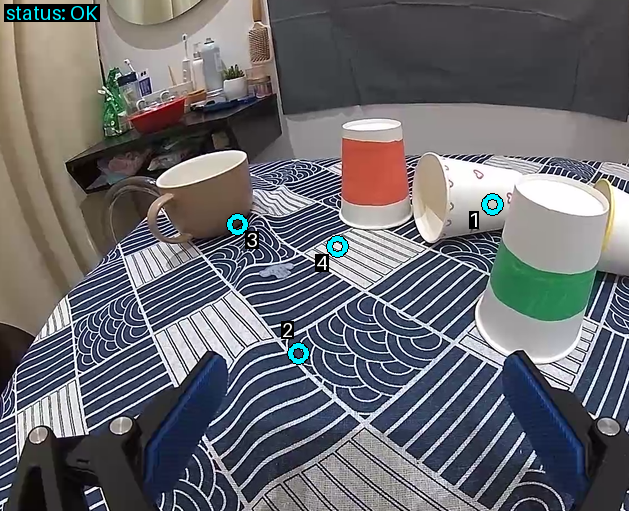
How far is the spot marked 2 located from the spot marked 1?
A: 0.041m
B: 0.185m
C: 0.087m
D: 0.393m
B
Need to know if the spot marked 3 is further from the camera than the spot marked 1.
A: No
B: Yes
B
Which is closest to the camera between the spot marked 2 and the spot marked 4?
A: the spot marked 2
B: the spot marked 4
A
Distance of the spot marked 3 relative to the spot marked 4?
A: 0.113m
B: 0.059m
A
